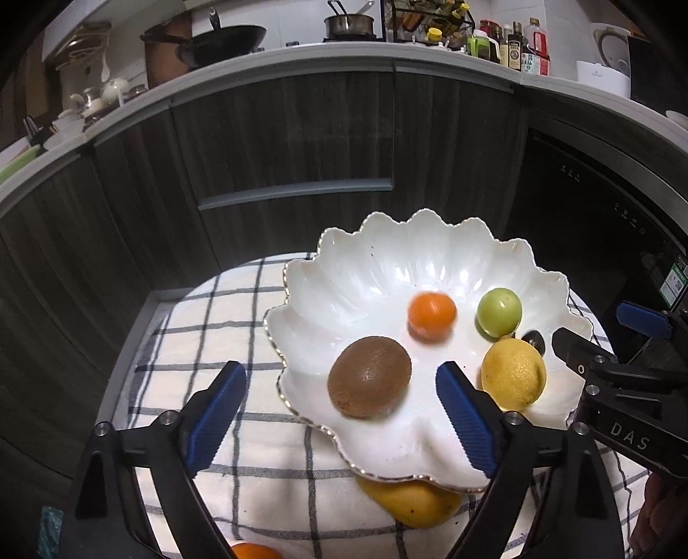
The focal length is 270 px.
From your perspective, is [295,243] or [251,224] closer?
[251,224]

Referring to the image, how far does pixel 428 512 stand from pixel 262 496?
12.3 centimetres

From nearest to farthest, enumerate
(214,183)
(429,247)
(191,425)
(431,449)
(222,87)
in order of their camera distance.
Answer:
(191,425), (431,449), (429,247), (222,87), (214,183)

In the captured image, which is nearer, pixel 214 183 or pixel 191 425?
pixel 191 425

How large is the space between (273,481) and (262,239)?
29.49 inches

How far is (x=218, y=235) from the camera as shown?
0.788 metres

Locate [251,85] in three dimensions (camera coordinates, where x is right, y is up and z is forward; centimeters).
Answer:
(-22.3, 51.6, 48.1)

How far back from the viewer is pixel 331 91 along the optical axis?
513 mm

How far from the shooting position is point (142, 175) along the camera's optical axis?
59.4cm

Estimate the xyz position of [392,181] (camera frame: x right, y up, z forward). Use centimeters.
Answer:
(14.5, 31.6, 69.4)

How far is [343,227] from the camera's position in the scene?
0.798 metres

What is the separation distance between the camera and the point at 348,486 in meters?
0.159

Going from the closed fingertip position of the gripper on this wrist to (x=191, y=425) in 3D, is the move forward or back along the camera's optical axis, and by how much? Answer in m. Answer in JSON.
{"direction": "back", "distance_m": 0.069}

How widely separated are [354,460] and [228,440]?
0.418 feet

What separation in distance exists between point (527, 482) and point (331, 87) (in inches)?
28.51

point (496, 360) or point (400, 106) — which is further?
point (400, 106)

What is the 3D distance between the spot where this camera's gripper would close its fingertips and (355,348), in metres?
0.056

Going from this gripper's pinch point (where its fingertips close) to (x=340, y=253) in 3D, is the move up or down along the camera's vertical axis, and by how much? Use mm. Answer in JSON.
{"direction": "up", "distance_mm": 76}

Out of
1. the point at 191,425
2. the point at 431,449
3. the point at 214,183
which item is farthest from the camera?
the point at 214,183

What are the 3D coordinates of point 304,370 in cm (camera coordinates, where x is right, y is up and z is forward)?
(-2.7, -5.8, 19.0)

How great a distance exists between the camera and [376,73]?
0.478 m

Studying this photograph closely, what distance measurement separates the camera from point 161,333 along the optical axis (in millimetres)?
273

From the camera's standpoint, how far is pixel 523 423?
6.0cm

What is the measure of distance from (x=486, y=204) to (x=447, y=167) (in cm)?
19.9

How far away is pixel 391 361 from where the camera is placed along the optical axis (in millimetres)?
175

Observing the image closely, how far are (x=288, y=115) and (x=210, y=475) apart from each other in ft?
2.360

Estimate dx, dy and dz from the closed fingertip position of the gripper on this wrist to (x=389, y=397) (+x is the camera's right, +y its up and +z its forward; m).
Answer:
(0.033, -0.036, 0.037)
